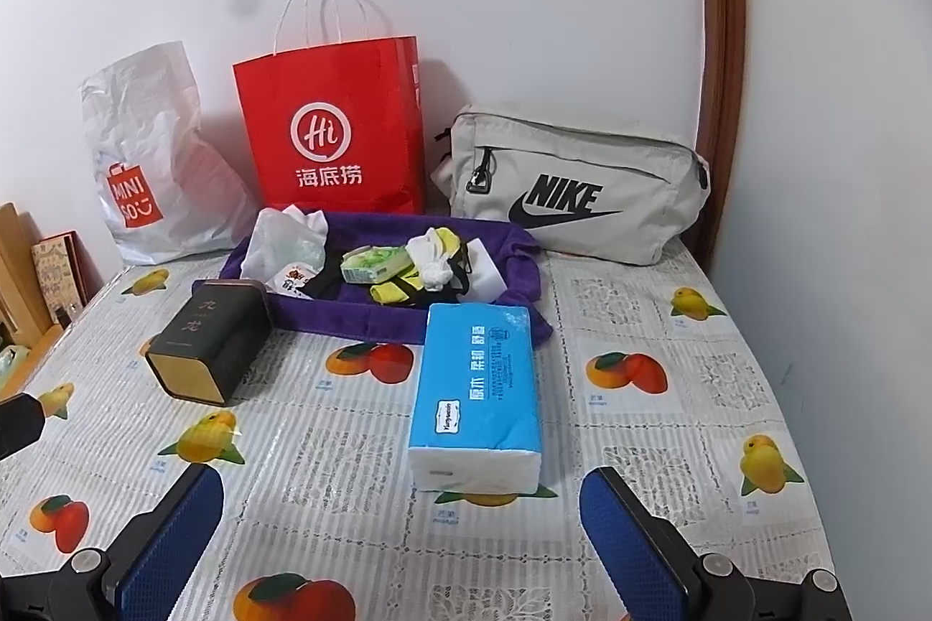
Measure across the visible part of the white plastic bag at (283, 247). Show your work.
Real size ≈ 9.6 cm
Opposite edges: (250, 236), (325, 261)
Size in the image = √((325 - 250)² + (261 - 236)²) = 79 px
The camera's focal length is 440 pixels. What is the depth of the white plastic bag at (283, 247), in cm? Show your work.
Distance = focal length × real size / size in the image = 440 × 9.6 / 79 = 53.5 cm
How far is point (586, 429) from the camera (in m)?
0.34
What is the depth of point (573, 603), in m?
0.23
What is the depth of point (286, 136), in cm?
54.2
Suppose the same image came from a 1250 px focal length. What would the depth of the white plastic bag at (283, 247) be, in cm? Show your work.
Distance = focal length × real size / size in the image = 1250 × 9.6 / 79 = 151.9 cm
